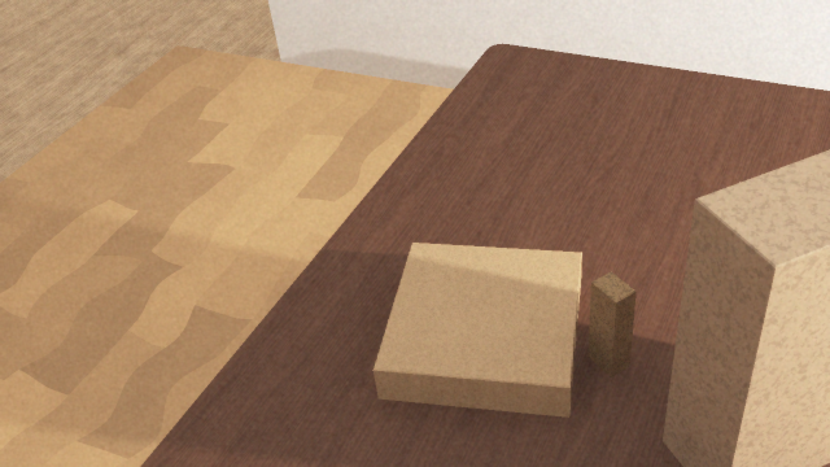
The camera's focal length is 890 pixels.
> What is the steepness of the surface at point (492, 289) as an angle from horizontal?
0°
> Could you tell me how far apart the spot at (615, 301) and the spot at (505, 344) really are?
8 centimeters
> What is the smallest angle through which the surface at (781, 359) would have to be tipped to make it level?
90°
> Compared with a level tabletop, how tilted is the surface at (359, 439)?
0°
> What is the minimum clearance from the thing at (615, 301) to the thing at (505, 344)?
1 centimeter
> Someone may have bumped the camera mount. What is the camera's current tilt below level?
40°
